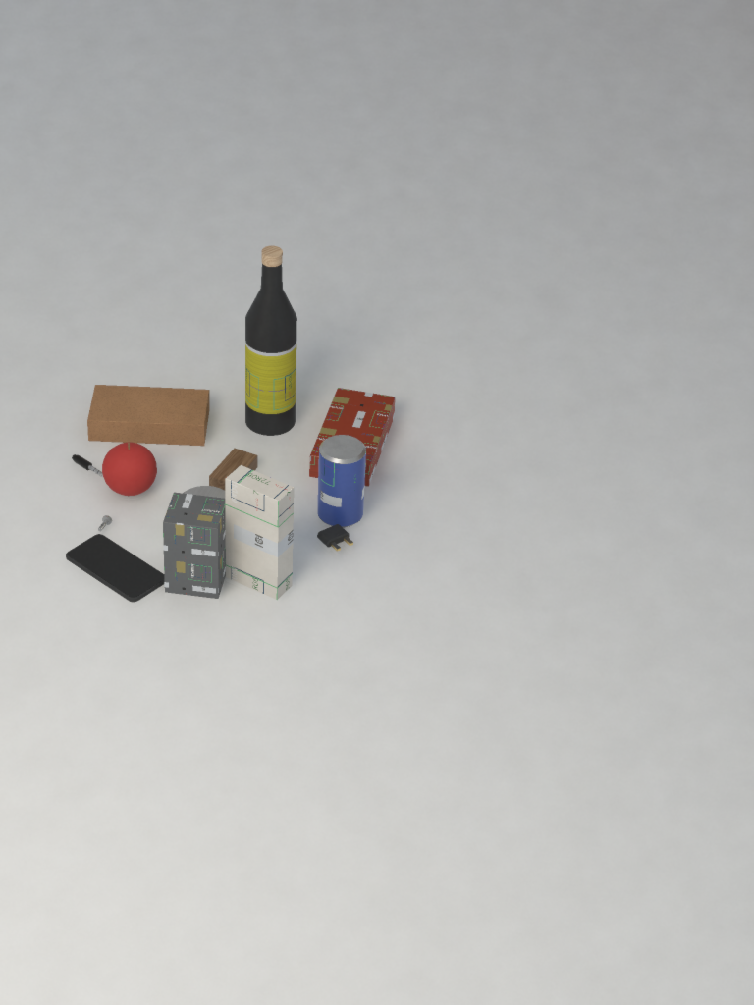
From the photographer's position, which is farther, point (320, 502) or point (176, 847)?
point (320, 502)

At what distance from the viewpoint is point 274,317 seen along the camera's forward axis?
3125 millimetres

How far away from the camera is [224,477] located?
3.125 metres

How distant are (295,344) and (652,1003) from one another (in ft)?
3.838

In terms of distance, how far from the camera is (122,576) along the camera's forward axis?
9.727ft

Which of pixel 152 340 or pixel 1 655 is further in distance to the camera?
pixel 152 340

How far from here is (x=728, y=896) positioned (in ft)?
8.410

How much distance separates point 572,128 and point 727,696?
1539 mm

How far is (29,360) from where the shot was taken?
337.5cm

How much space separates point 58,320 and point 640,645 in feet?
3.742

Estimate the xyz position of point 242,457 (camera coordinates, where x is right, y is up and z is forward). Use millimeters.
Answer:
(-197, 66, 3164)

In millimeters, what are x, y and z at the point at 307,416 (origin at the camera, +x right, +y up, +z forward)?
(-106, 131, 3287)

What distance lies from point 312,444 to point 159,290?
1.586 ft

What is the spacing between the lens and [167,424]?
3.195 m

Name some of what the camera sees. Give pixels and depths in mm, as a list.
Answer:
- plug (85, 464): 3154 mm

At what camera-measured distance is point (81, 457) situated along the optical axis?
316.5 cm

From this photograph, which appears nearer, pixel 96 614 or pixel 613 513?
pixel 96 614

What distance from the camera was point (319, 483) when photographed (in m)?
3.053
